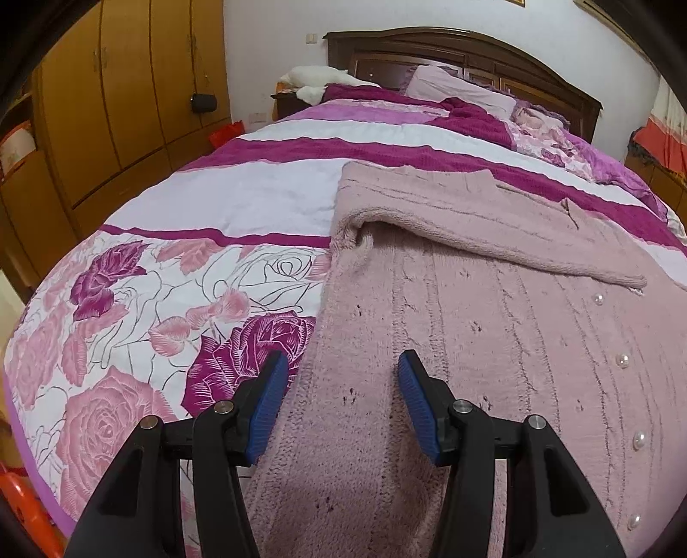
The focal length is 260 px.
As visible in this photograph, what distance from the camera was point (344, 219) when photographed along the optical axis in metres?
0.187

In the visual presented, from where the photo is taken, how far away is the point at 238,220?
0.246 metres

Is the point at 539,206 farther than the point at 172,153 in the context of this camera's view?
No

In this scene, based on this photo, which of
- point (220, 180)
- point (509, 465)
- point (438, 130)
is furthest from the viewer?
point (438, 130)

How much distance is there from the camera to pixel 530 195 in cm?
29.7

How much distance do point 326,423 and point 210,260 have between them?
165 mm

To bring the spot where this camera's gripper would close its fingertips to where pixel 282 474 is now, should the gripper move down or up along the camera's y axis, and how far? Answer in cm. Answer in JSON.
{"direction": "down", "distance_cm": 4.1}

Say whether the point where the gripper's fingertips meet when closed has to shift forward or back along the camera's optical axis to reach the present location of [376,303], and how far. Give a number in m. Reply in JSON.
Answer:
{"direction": "forward", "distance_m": 0.024}

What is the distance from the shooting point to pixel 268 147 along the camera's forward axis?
1.550 ft

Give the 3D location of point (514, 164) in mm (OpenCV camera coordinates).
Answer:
(374, -274, 447)

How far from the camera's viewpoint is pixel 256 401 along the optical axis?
82 mm

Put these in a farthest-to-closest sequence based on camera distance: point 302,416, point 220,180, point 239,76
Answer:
1. point 239,76
2. point 220,180
3. point 302,416

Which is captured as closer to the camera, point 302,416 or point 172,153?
point 302,416

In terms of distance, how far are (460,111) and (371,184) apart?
0.906 metres

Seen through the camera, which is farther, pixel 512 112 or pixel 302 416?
pixel 512 112

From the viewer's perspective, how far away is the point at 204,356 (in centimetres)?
13.4

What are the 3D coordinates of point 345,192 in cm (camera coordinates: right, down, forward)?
(0.2, -9.2, 24.1)

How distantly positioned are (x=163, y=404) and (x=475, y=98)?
182.5 cm

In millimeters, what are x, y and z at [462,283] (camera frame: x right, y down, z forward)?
(81, -3, 168)

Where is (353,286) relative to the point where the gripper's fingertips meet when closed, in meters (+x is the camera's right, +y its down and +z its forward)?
(0.006, -0.036, 0.033)

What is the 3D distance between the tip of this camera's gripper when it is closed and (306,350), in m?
0.019

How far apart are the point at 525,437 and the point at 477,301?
11.2 cm

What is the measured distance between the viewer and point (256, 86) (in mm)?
1617

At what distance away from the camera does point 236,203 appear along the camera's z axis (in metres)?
0.273

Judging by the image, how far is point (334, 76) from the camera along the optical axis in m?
1.280

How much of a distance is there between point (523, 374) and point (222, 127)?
241.5 cm

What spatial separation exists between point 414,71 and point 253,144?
1440 mm
